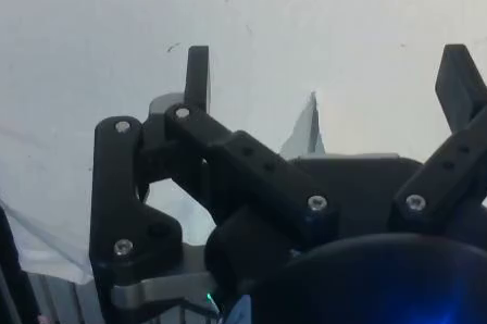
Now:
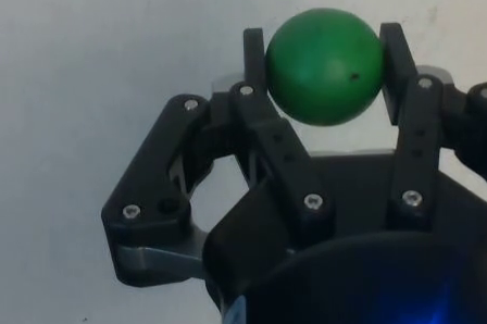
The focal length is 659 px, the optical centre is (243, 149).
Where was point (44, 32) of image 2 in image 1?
out of view
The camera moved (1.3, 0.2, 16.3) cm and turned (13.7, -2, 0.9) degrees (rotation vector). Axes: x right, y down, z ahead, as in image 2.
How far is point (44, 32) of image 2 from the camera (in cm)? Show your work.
In image 1: out of view, so can't triangulate
Depth ≈ 41.8 cm
